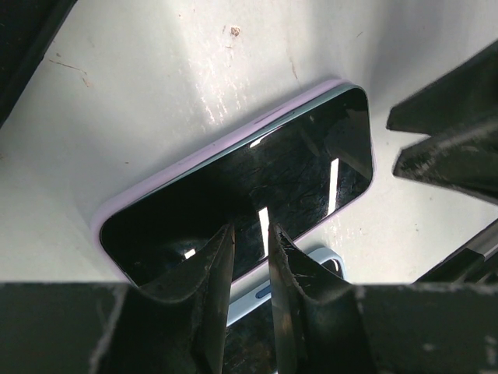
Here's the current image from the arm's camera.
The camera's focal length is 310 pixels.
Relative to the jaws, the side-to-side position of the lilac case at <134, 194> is 0.050 meters to the left.
